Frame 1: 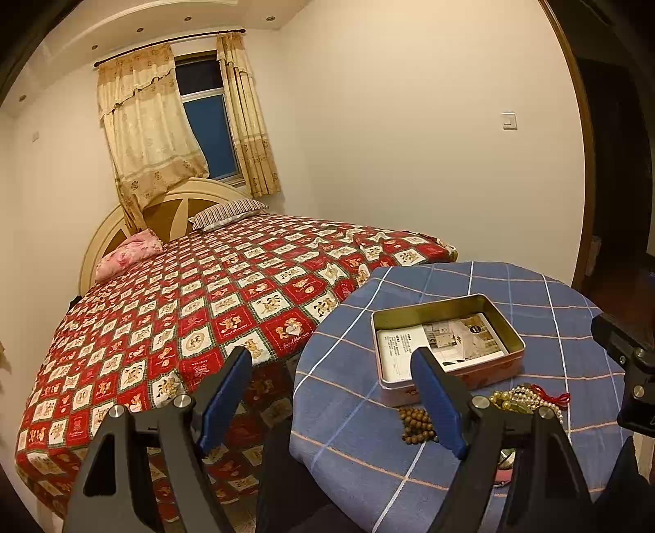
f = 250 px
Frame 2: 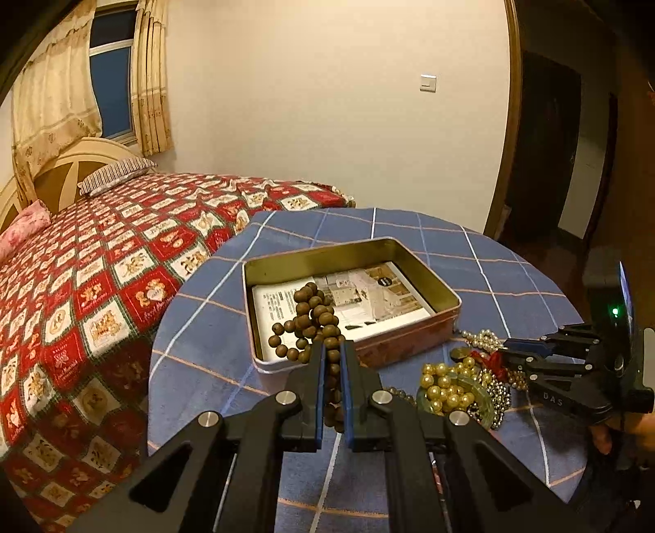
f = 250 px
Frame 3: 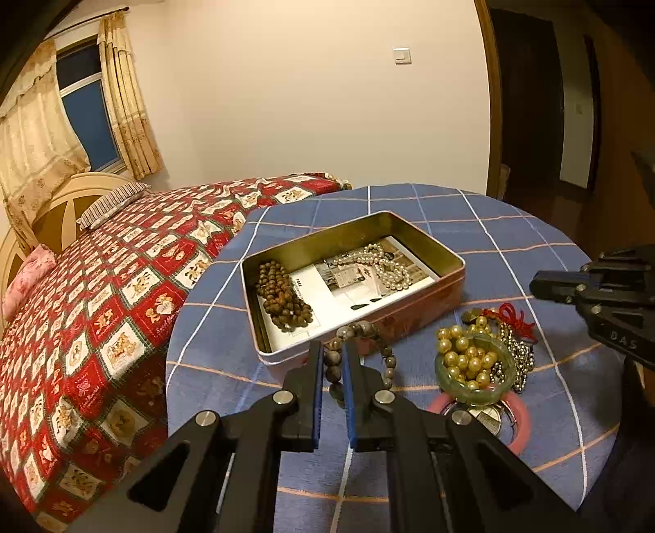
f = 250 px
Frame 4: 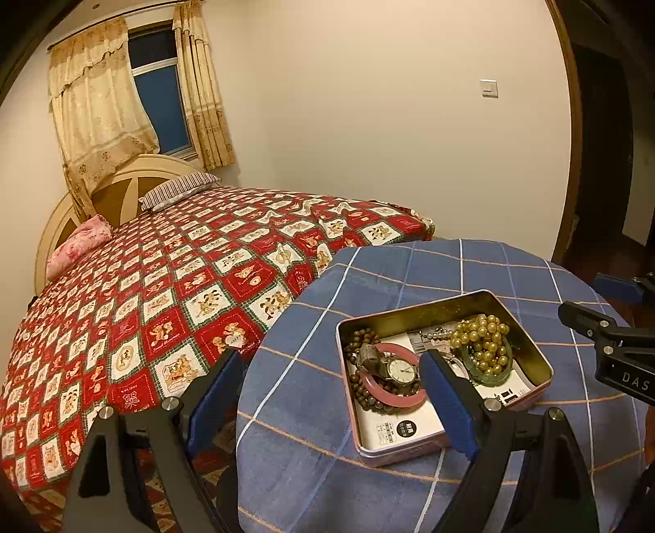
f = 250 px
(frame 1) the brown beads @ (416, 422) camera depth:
0.23 metres
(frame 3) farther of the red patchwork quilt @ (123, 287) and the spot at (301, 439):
the red patchwork quilt @ (123, 287)
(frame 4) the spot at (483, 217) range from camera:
1.22 metres
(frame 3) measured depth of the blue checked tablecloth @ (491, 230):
0.33 metres
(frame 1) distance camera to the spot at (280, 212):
2.50 metres
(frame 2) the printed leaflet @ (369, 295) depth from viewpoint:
0.30 metres
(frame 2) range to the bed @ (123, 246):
0.39 metres
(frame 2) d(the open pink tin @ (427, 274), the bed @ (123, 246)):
0.56 metres
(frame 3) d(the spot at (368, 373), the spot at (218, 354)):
0.19 metres
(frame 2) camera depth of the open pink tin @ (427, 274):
0.27 metres
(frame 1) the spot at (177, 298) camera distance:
0.73 metres
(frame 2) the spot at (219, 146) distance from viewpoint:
1.96 metres
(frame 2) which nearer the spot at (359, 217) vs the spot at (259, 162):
the spot at (359, 217)
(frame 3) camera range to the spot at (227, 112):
1.56 metres
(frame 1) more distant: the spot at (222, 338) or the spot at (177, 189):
the spot at (177, 189)
